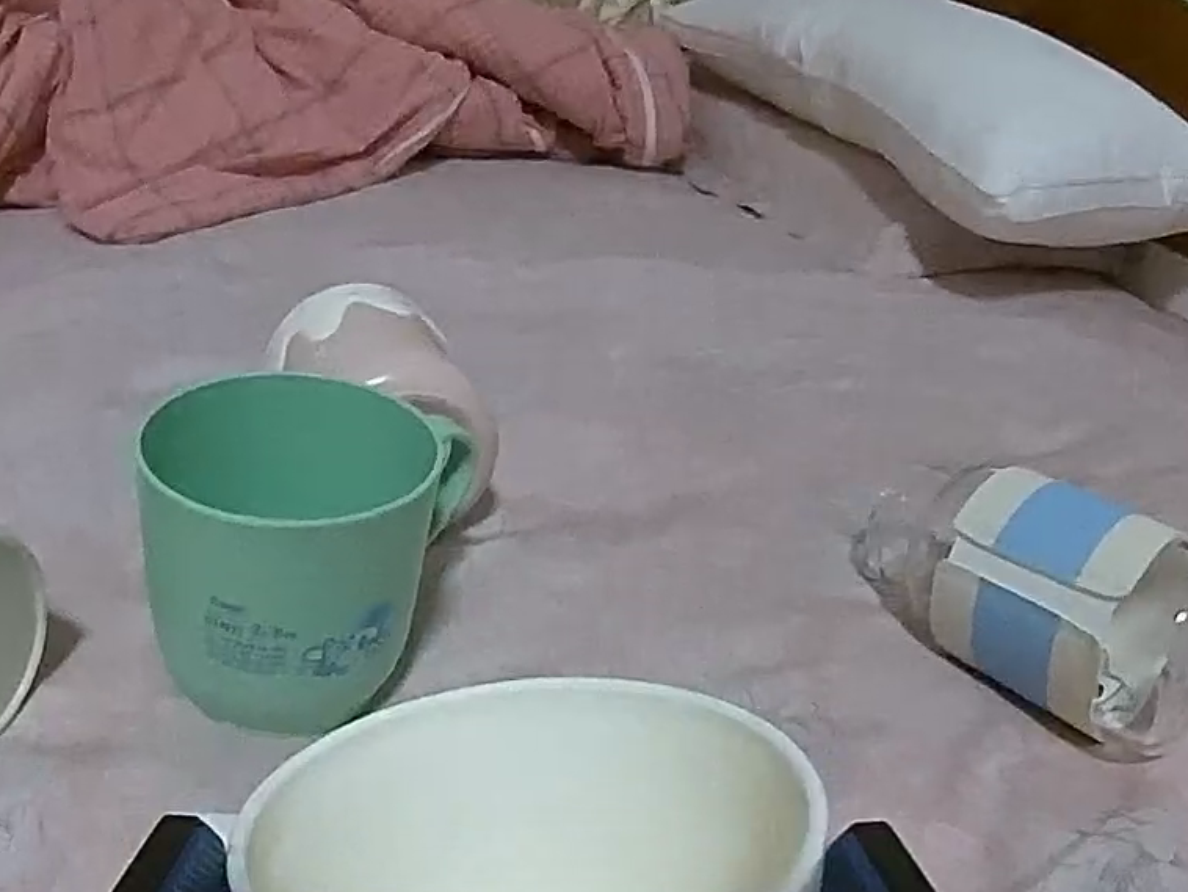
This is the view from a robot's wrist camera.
Using the wrist camera's axes, express the position of the green mug located at [289, 551] relative to the pink cup located at [375, 347] as left/right, up/down and forward/back distances.

Left by 0.5 cm; down by 8.0 cm; back by 11.2 cm.

From the pink cup located at [375, 347] to the white pillow located at [963, 112]: what is the 3D move in camera-relative left/right, up/down and forward/back?

Right by 43.2 cm; up by 30.9 cm; forward by 33.5 cm.

Is the green mug wider than a width of 14 cm?

No.

